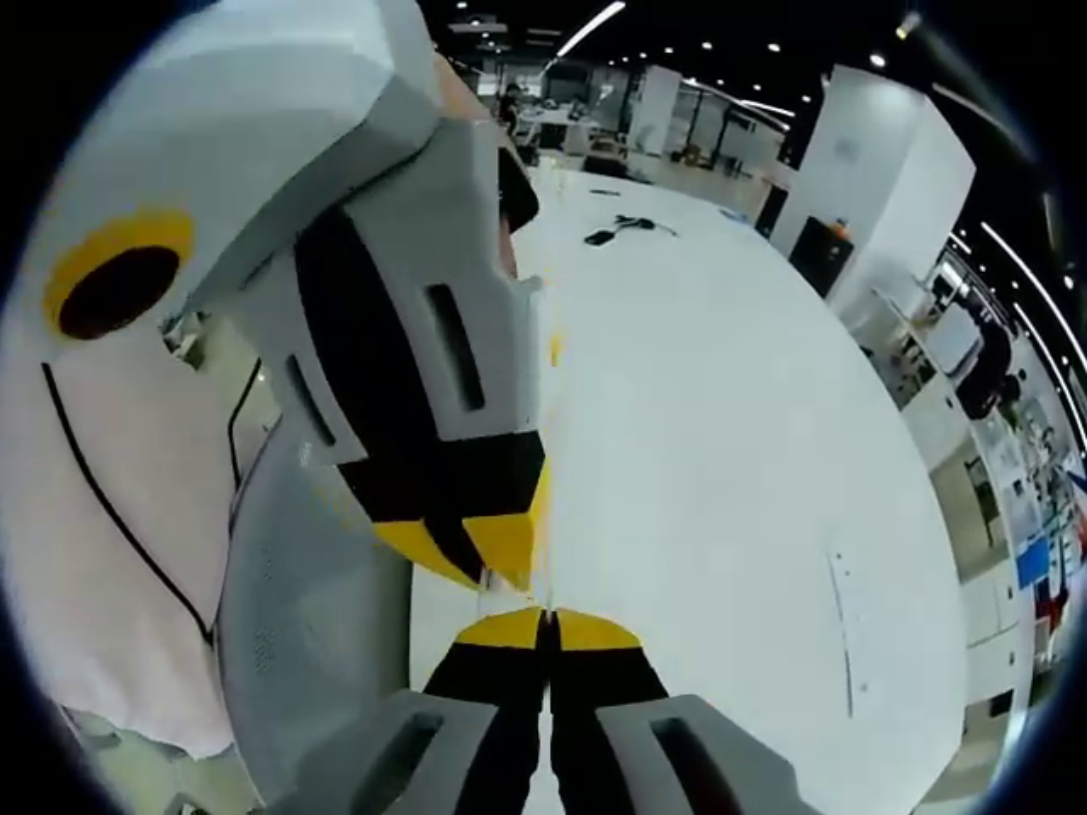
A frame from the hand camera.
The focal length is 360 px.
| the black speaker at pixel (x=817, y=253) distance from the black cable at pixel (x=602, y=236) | 2.162 m |
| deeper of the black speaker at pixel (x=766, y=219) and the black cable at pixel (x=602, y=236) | The black speaker |
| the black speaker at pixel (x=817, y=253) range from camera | 1.751 m |
